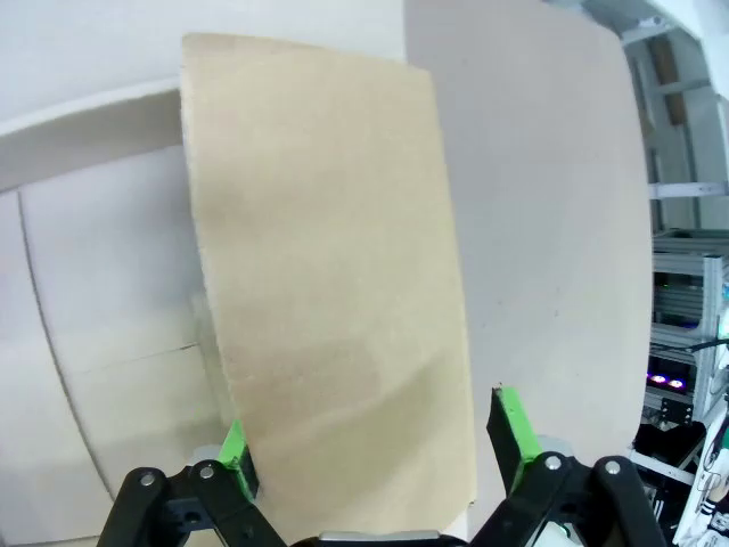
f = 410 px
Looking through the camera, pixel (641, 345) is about 47 cm away.
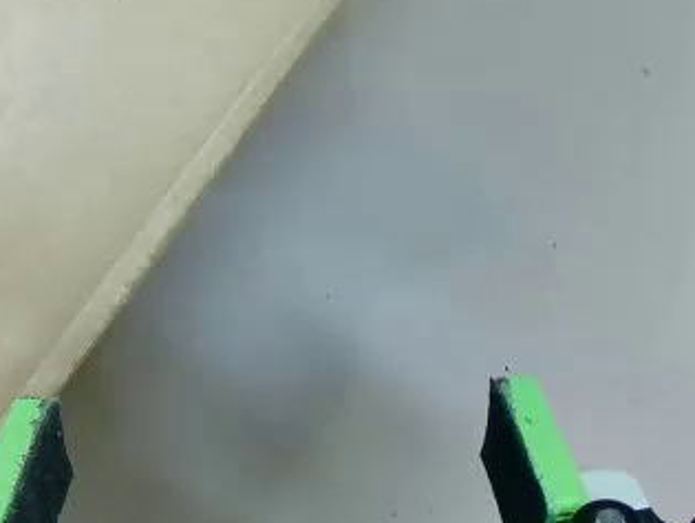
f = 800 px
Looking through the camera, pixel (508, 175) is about 29 cm away.
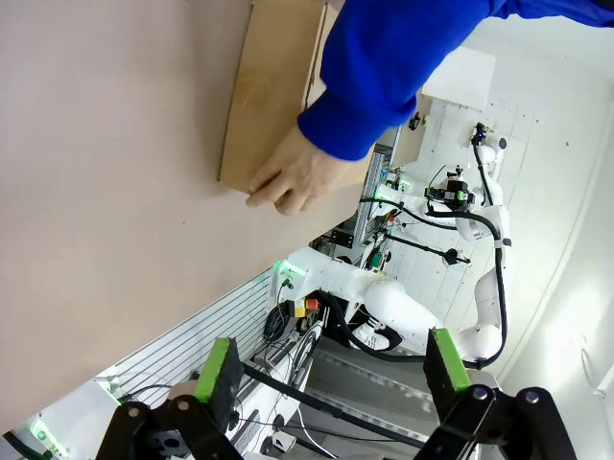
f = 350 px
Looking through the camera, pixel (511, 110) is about 269 cm away.
